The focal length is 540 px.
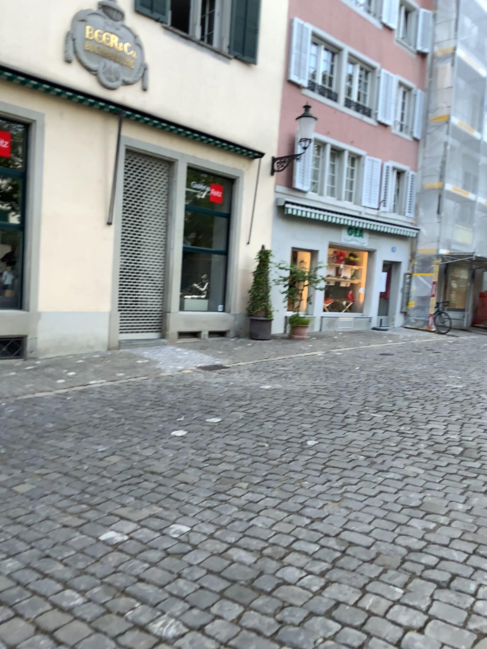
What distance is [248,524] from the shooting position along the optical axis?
9.94 ft

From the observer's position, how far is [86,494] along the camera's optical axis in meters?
3.53

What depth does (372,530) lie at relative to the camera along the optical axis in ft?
9.66

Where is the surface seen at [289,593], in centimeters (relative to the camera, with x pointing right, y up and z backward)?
(20, -119, -236)

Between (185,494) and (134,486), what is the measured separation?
0.39 m

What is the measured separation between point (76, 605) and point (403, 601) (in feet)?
4.59

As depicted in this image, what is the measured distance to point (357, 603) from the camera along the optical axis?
7.45 feet

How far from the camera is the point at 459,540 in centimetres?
283

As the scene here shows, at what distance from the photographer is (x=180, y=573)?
2543 millimetres

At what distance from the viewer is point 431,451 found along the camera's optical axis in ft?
14.1

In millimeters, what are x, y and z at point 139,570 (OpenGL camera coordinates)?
(-504, -1189, -2574)

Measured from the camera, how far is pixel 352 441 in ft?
15.1

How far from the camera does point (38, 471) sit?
3.94 metres

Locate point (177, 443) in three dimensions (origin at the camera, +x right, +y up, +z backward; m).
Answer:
(-0.58, -1.05, -4.65)
